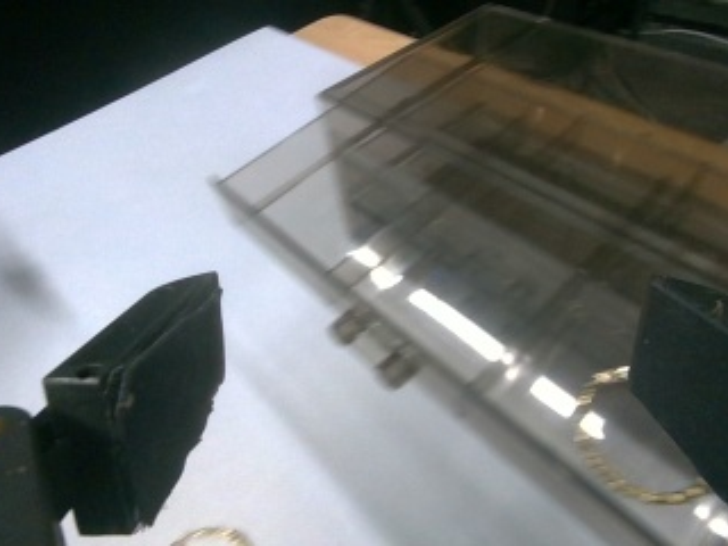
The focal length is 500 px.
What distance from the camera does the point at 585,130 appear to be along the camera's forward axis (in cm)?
28.8

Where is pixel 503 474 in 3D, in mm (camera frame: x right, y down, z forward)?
(63, 91, 221)

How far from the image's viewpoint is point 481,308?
259 millimetres

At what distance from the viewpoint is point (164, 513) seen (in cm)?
23.1

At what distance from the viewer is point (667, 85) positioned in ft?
0.805

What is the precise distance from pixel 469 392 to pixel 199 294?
9.7 cm

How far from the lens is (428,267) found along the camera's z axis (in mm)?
278

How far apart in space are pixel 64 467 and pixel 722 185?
0.297m

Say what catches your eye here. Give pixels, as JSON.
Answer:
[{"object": "gold bracelet", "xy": [631, 447]}]

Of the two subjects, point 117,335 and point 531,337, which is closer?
point 117,335

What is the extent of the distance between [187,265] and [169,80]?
27.6 centimetres

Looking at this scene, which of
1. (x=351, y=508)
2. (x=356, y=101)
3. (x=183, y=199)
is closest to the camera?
(x=351, y=508)

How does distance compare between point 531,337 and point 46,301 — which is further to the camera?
point 46,301

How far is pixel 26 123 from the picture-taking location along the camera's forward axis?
19.49 inches

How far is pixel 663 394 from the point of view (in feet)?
0.282

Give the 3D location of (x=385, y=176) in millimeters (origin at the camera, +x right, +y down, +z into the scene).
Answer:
(11, -49, 249)

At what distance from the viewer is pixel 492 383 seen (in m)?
0.250

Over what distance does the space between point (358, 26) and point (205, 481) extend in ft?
1.690
